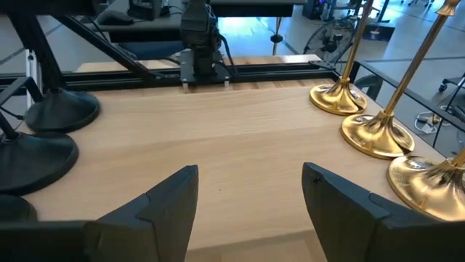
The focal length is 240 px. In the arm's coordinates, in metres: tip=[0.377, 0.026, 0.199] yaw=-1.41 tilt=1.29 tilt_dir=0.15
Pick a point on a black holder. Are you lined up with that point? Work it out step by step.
Black holder: at (38, 156)
Where the gripper would land if lowered straight down: (244, 249)
Gap right in the picture ≈ -0.161 m
Gap up in the picture ≈ 0.061 m
Picture right, in the arm's axes = (cos(yaw), sin(yaw)) = (cos(-1.41), sin(-1.41)) = (0.160, -0.987)
Picture up, in the arm's axes = (-sin(yaw), cos(yaw)) = (0.987, 0.160)
Move = gap right × picture right + gap up × picture up = -0.161 × (0.160, -0.987) + 0.061 × (0.987, 0.160) = (0.034, 0.169) m
Target = tip + move = (0.377, 0.026) + (0.034, 0.169) = (0.411, 0.195) m
Length of the move = √(0.034² + 0.169²) = 0.172 m
Lined up (within 0.02 m)? 0.172 ≥ 0.02, so no
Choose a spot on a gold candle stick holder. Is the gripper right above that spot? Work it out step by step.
Gold candle stick holder: at (372, 133)
Where the gripper would land if lowered straight down: (244, 249)
Gap right in the picture ≈ 0.129 m
Gap up in the picture ≈ 0.106 m
Picture right, in the arm's axes = (cos(yaw), sin(yaw)) = (cos(-1.41), sin(-1.41)) = (0.160, -0.987)
Picture up, in the arm's axes = (-sin(yaw), cos(yaw)) = (0.987, 0.160)
Move = gap right × picture right + gap up × picture up = 0.129 × (0.160, -0.987) + 0.106 × (0.987, 0.160) = (0.125, -0.110) m
Target = tip + move = (0.377, 0.026) + (0.125, -0.110) = (0.502, -0.084) m
Length of the move = √(0.125² + (-0.110)²) = 0.167 m
Lined up (within 0.02 m)? 0.167 ≥ 0.02, so no
